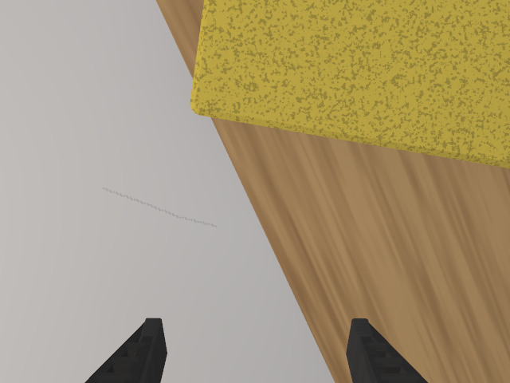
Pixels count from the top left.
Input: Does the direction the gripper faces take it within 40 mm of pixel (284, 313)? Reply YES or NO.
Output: YES.
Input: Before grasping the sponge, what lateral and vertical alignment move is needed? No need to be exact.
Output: Right by 32 mm, up by 83 mm.
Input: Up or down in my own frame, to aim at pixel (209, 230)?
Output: Up.
